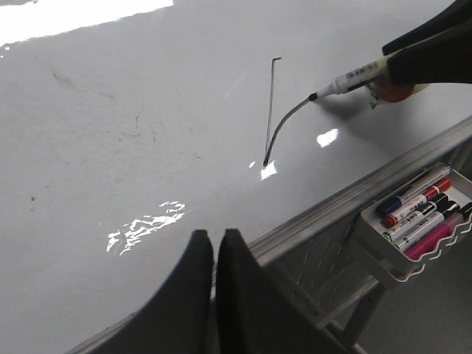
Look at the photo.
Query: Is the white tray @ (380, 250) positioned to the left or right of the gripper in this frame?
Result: right
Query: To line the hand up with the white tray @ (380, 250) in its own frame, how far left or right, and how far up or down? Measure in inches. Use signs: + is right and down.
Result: 8.0, 8.5
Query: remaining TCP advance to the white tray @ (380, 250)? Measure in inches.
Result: 12.1
